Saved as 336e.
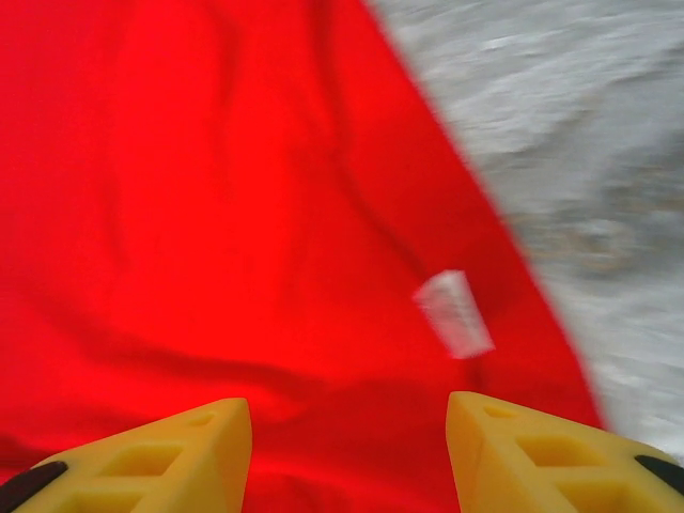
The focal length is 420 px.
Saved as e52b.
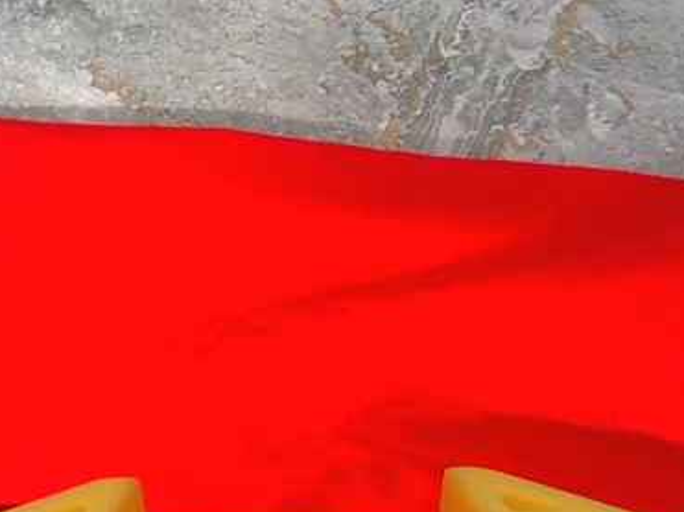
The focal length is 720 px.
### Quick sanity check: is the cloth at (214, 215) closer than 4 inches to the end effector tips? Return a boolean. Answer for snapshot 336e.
false

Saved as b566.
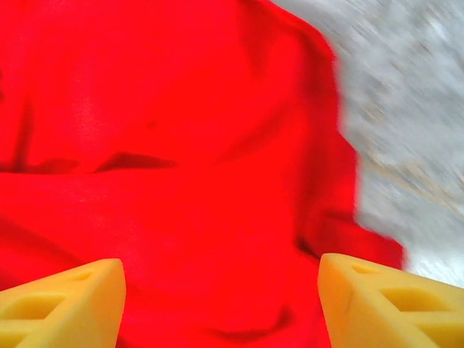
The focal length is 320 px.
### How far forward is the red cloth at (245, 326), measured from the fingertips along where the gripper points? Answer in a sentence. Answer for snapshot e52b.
Ignoring sideways offset, the red cloth at (245, 326) is ahead of the fingertips along the gripper's pointing direction by 3.3 inches.

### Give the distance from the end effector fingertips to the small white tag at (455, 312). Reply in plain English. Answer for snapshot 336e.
Distance from the fingertips to the small white tag at (455, 312): 3.8 inches.

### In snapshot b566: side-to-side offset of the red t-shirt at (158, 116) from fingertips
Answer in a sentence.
Centering the tool tip on the red t-shirt at (158, 116) calls for a sideways translation of 1.5 inches to the left.

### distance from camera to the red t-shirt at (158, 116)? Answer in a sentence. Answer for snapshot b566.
From the look of it, the red t-shirt at (158, 116) is 8.3 inches from the camera.

